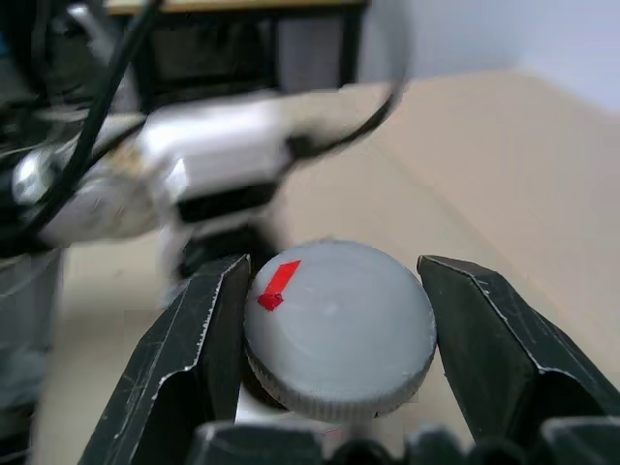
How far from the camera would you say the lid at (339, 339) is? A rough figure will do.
Approximately 0.08 meters.
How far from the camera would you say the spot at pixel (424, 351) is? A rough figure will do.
Approximately 0.08 meters.
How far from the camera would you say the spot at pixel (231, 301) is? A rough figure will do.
Approximately 0.08 meters.
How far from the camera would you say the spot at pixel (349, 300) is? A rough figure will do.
Approximately 0.09 meters.
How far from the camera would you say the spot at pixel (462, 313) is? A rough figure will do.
Approximately 0.08 meters.
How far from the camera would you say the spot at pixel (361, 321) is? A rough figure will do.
Approximately 0.08 meters.
